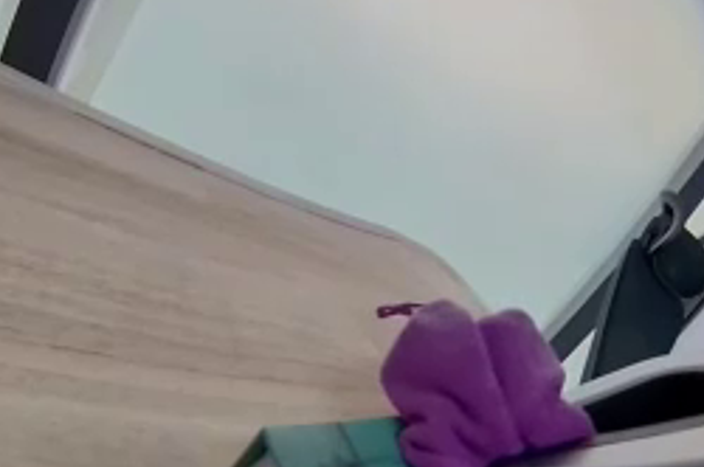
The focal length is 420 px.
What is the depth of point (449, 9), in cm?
69.1
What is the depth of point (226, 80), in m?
0.670
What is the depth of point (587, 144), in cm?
98.0
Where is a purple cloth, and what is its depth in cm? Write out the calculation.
Pixel: (471, 386)
Edges: (428, 304), (505, 457)
Apparent span = √((505 − 428)² + (457 − 304)²) = 171 px
Real span ≈ 5.5 cm
Depth = focal length × real span ÷ apparent span = 420 × 5.5 ÷ 171 = 13.5 cm
